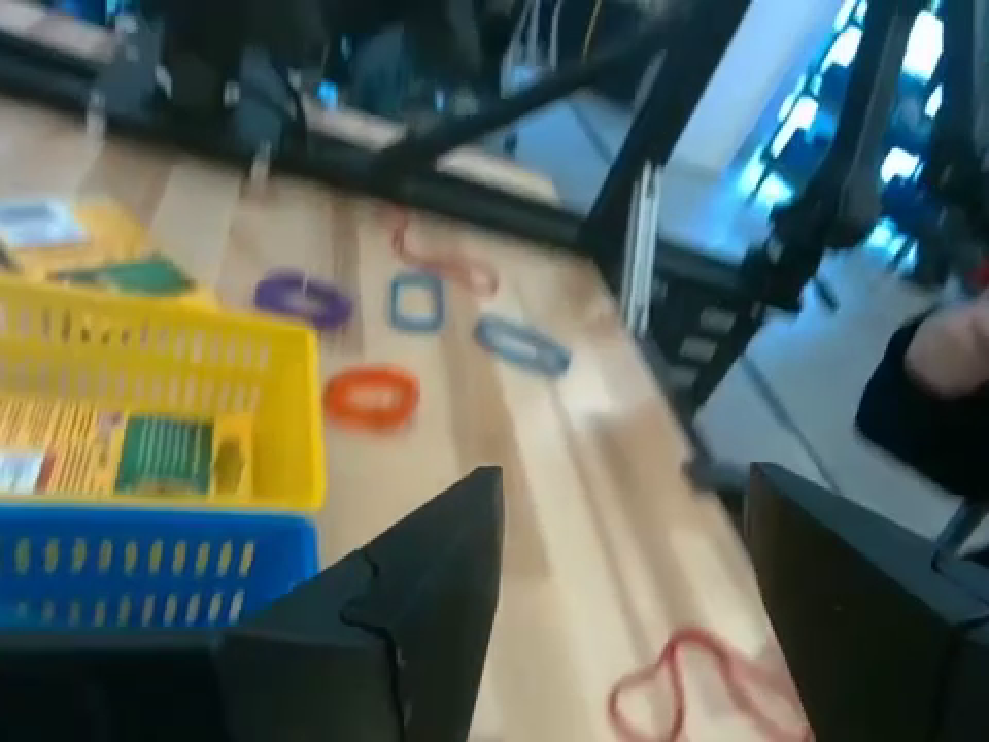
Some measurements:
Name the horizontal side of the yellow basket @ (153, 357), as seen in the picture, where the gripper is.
right
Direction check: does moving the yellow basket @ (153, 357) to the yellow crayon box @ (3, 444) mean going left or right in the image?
left
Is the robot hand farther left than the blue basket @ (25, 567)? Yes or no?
No.
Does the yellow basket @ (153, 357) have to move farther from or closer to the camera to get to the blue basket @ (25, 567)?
closer
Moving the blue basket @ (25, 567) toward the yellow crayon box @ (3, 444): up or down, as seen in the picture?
up
